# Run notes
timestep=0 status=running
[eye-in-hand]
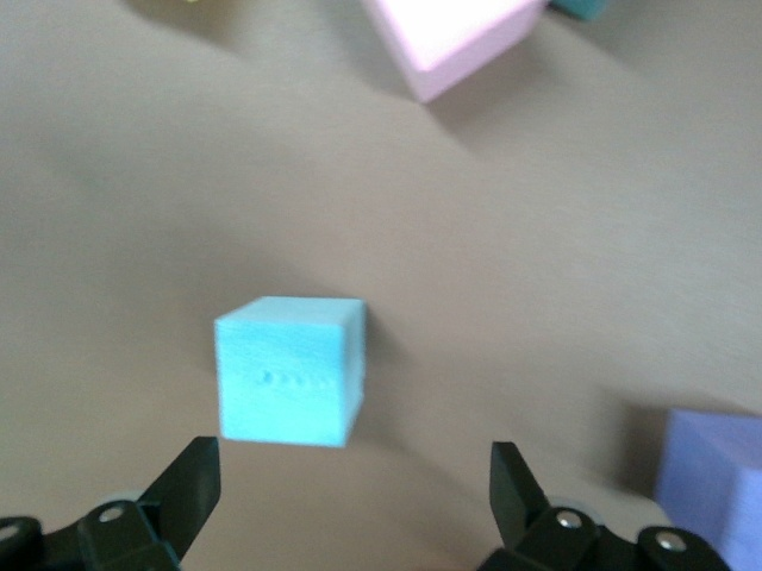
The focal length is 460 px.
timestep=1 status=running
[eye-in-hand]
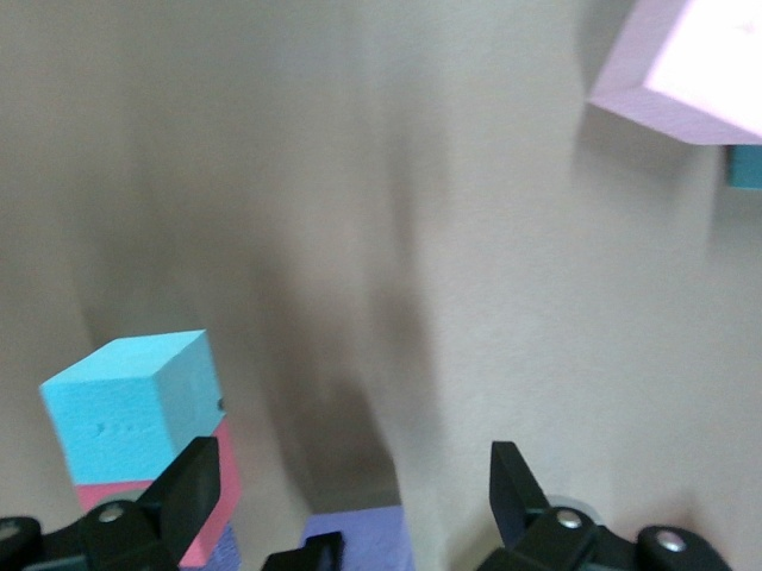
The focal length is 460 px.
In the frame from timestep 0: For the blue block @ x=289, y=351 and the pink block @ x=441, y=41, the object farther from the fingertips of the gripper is the pink block.
